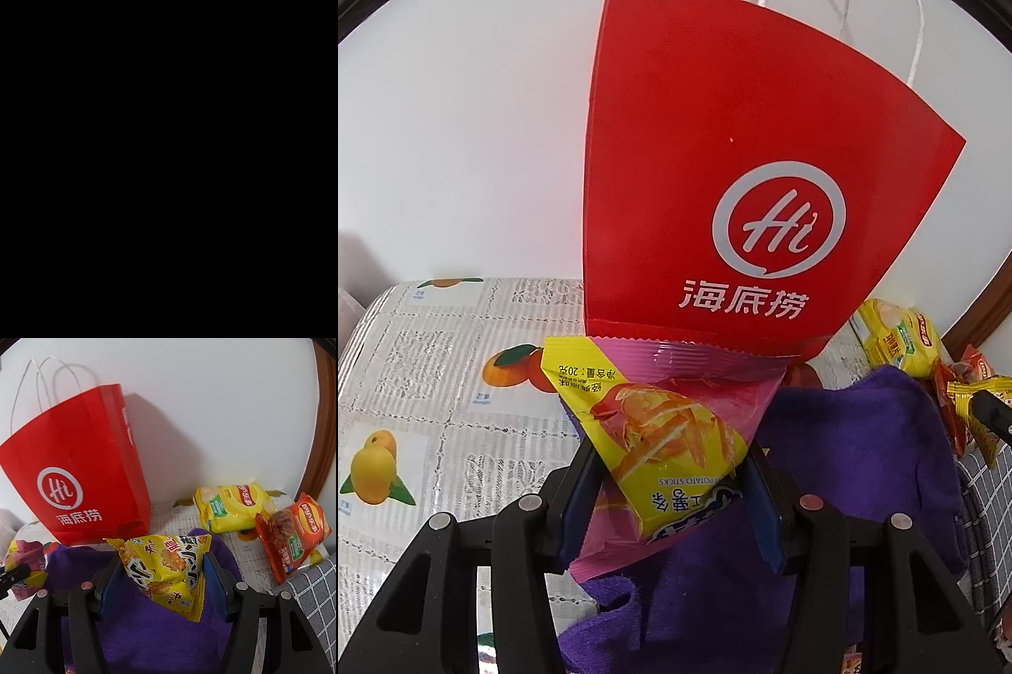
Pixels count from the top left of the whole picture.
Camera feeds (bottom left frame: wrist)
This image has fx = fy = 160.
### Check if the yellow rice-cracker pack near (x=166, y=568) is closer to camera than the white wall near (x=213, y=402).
Yes

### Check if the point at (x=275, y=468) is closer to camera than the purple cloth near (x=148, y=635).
No

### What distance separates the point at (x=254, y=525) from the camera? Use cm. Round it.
Depth: 28 cm.

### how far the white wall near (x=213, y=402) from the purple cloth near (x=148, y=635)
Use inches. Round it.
approx 15 in

